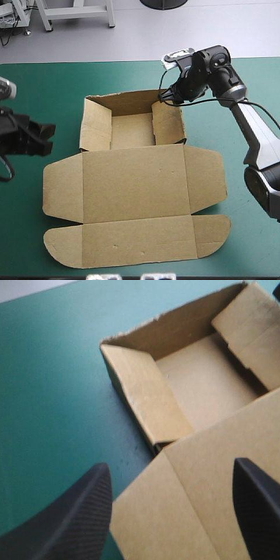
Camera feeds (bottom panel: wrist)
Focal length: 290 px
Prompt: The tray @ (209, 378): left or right of the hand?
Response: Right

Prompt: The tray @ (209, 378): how far in front of the fingers, along the direction the hand points (centimeters)? Roughly is fine.
Response: 39 cm

